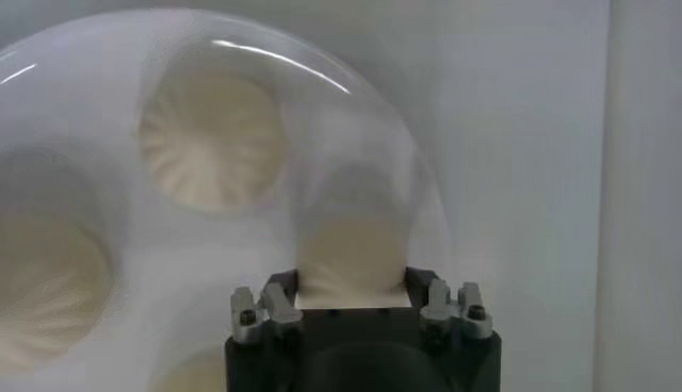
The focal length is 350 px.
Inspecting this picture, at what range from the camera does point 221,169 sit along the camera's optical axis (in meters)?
0.201

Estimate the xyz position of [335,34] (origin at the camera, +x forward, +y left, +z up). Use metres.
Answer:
(0.241, 0.006, 0.115)

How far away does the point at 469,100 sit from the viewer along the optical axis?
27.0cm

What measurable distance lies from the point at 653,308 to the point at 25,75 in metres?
0.447

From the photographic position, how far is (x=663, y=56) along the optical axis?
0.268 meters

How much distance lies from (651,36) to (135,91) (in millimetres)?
375

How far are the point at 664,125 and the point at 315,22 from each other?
275 mm

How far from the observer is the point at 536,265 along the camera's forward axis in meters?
0.296

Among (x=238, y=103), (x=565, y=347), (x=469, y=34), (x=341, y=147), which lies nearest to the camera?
(x=238, y=103)

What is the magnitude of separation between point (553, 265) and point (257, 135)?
26.8 centimetres

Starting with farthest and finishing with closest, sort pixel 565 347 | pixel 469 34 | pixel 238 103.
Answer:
pixel 565 347, pixel 469 34, pixel 238 103

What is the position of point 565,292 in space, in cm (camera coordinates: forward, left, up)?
(30.7, -19.6, -7.9)

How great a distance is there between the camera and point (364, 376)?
4.82 inches

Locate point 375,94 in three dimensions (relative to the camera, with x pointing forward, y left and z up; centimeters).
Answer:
(22.6, -2.1, 6.9)

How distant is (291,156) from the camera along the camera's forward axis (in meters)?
0.231

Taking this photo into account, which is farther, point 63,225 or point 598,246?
point 598,246

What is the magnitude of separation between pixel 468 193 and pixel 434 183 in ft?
0.162

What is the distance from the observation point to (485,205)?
27.9cm

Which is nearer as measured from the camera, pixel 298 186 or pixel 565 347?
pixel 298 186

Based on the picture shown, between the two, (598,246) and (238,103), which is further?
(598,246)

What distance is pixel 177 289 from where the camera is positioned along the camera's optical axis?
22.1cm

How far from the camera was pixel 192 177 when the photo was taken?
199mm

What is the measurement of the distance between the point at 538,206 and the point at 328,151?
7.35 inches
